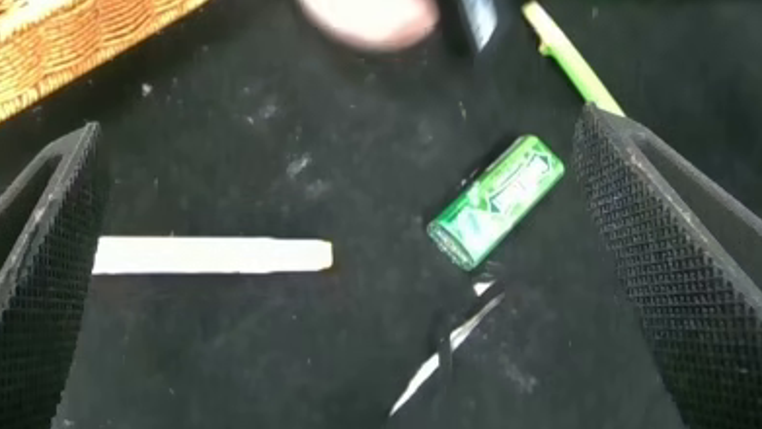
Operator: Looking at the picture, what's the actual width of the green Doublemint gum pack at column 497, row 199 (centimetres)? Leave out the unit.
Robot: 3.0
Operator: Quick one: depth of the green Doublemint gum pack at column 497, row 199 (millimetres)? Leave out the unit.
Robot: 327
